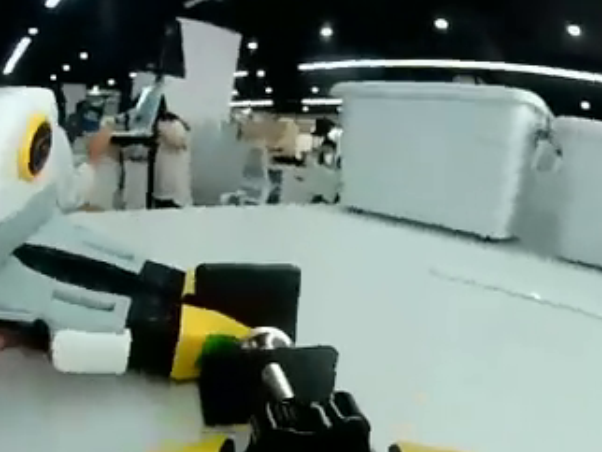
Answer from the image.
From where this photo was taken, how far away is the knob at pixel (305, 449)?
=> That's 3.4in.
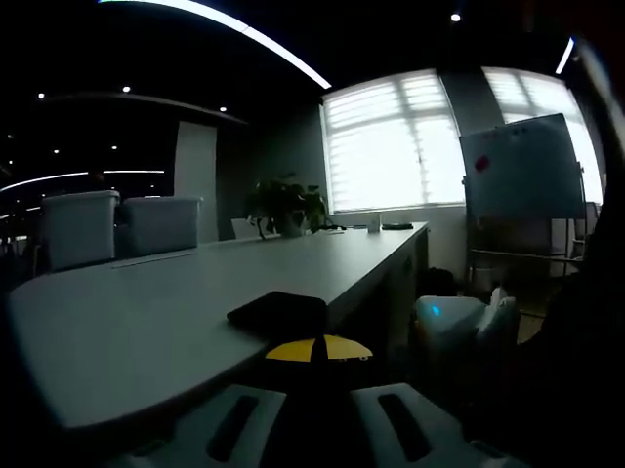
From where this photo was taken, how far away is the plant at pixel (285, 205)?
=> That's 37.6in.
